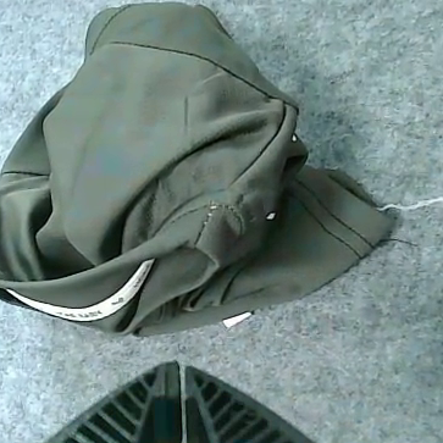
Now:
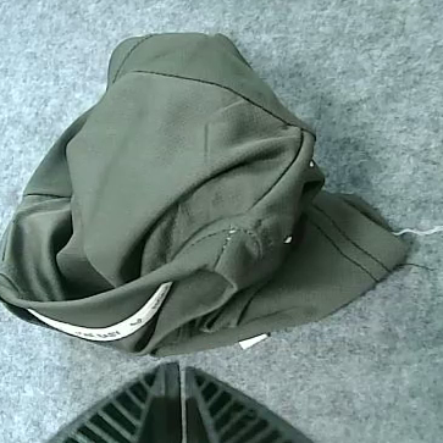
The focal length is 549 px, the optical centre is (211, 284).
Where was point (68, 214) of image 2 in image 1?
[47, 192]
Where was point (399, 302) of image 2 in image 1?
[383, 277]
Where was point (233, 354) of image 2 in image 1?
[217, 333]
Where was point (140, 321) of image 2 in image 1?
[122, 300]
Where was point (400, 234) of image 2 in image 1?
[384, 210]
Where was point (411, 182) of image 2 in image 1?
[395, 156]
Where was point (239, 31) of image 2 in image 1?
[221, 2]
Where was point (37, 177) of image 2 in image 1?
[14, 155]
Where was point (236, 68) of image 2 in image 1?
[216, 39]
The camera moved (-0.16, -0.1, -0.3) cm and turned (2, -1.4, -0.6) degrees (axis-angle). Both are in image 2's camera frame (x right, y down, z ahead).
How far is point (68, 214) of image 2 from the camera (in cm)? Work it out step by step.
Same point in image 1: (47, 192)
Lens distortion: small
With the camera's turn undone = (47, 192) rotated by (-2, 1.4, 0.6) degrees = (63, 211)
Disparity in x = 63 - 68 = -5 px, too small to triangulate
Estimated depth ≈ 27.4 cm
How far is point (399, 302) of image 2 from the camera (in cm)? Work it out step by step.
Same point in image 1: (383, 277)
Lens distortion: small
With the camera's turn undone = (383, 277) rotated by (-2, 1.4, 0.6) degrees = (398, 298)
Disparity in y = 298 - 302 = -4 px, too small to triangulate
Estimated depth ≈ 23.3 cm
